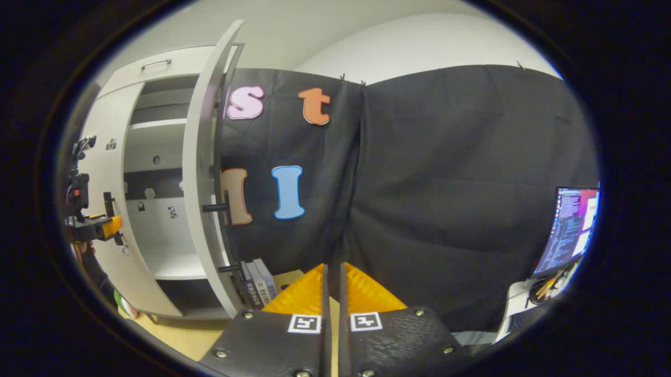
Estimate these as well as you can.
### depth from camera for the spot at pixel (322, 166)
Around 43.9 in.

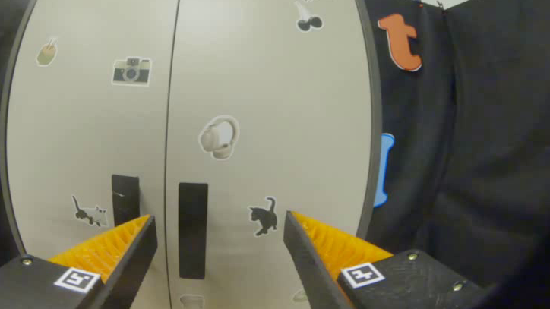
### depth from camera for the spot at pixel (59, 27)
Around 7.5 in.

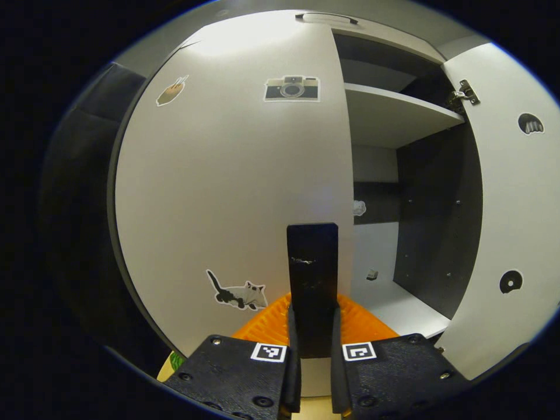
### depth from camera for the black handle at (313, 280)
Around 4.3 in.

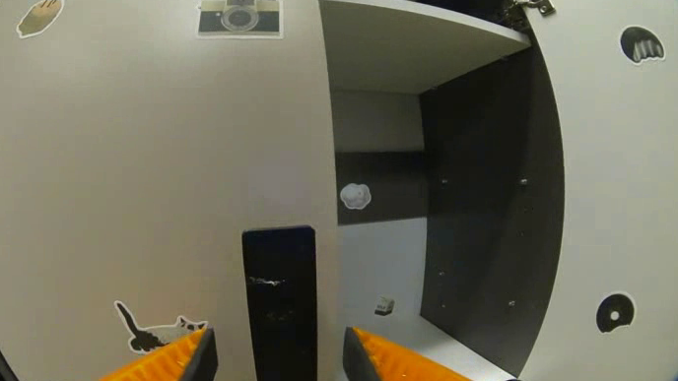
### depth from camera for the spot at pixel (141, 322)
Around 5.3 in.

